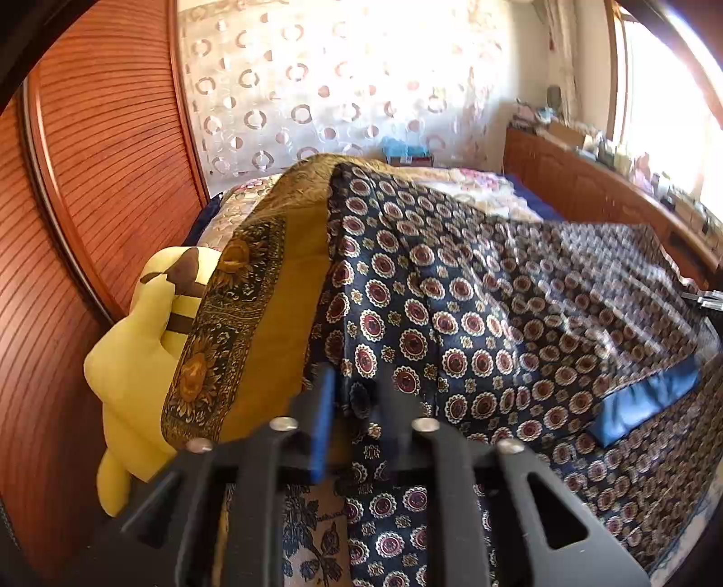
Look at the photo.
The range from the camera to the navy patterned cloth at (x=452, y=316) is 6 in.
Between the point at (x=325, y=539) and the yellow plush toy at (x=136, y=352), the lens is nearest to the point at (x=325, y=539).
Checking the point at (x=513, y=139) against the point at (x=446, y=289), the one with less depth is the point at (x=446, y=289).
